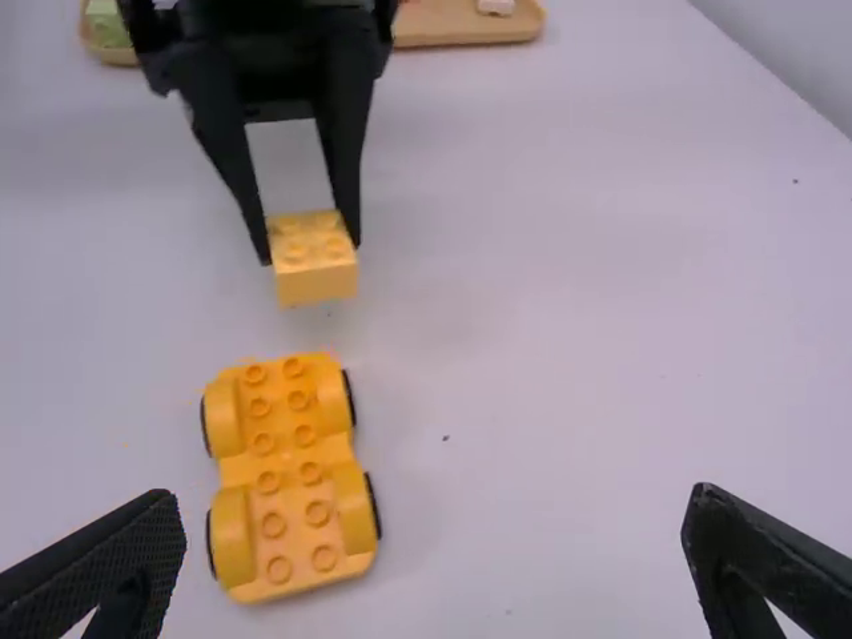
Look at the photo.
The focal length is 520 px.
Does the held block at (314, 273) lie closer than 20 centimeters to the tips of the claw?
A. Yes B. No
-> A. Yes
